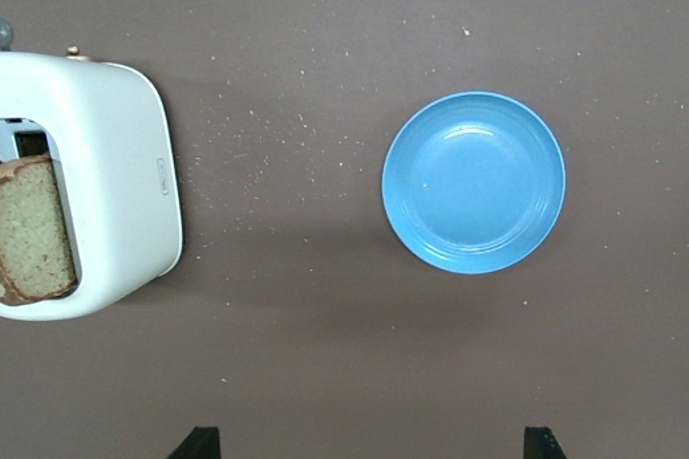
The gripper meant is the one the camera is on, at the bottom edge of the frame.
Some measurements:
the toaster at pixel (88, 112) left/right from fingers (inches)	left: 9.8
end effector lateral offset to the slice at pixel (25, 267) (inches)	left: 10.8
the toaster at pixel (88, 112) approach depth from the fingertips (inches)	10.4
fingertip distance (the blue plate at pixel (474, 165)) (inches)	17.3
Hand cam up/down from the gripper's centerline for the slice at pixel (25, 267)	up
